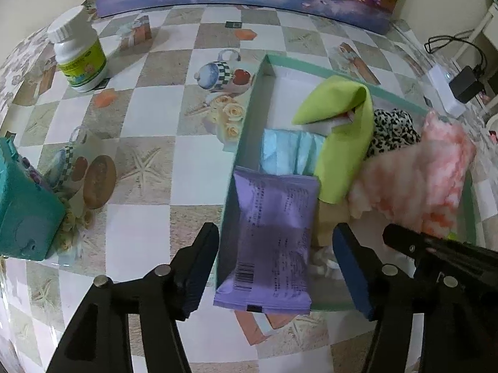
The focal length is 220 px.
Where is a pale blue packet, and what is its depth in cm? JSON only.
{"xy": [293, 153], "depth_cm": 17.9}
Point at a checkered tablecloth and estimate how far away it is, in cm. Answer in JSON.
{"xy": [148, 124], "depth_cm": 19.3}
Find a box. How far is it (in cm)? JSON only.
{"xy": [261, 73], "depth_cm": 21.8}
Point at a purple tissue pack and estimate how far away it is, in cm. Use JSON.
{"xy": [272, 240], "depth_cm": 13.6}
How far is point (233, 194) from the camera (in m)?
0.157
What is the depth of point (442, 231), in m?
0.162
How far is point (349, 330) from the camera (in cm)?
15.0
